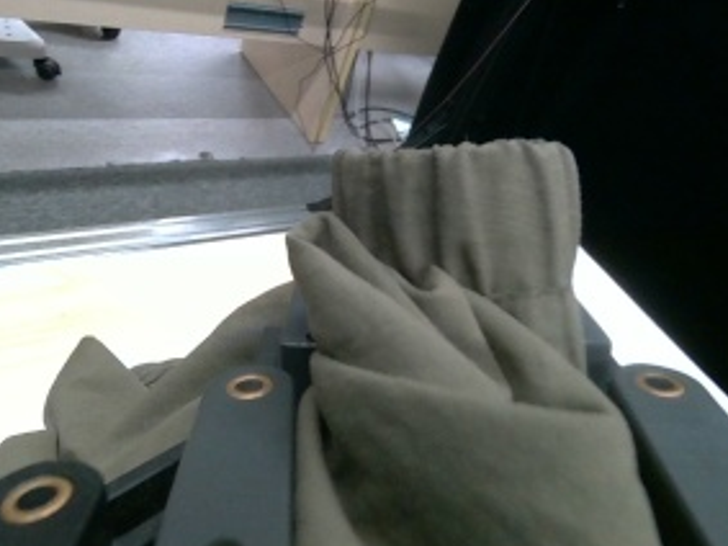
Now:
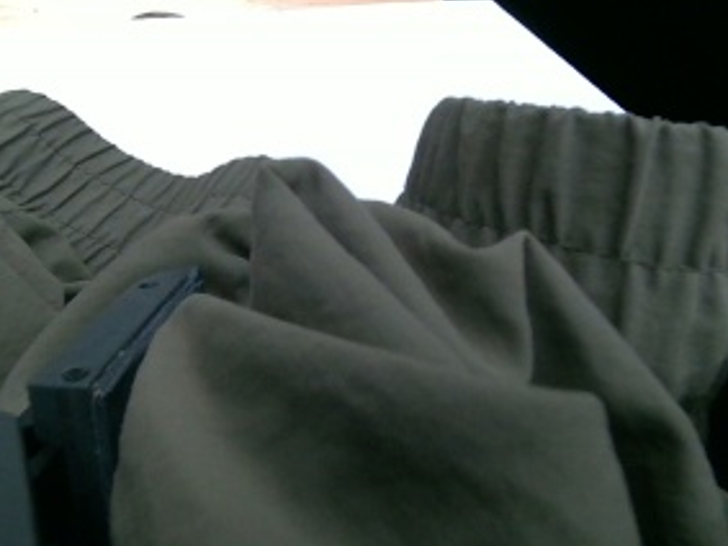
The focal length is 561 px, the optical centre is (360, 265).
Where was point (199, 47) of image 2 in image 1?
hidden
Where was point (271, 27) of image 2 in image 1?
hidden
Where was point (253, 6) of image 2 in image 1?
hidden
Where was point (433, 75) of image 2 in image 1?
hidden
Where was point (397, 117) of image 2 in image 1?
hidden
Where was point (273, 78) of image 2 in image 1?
hidden
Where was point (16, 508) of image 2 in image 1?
on the gripper
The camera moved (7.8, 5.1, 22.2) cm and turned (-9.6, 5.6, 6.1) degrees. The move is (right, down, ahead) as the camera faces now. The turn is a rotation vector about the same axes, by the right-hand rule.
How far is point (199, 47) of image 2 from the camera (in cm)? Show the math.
Same point in image 1: hidden, so can't triangulate
Depth by eye ≈ 26.4 cm
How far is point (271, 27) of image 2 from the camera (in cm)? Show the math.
Same point in image 1: hidden, so can't triangulate
Depth by eye ≈ 29.9 cm
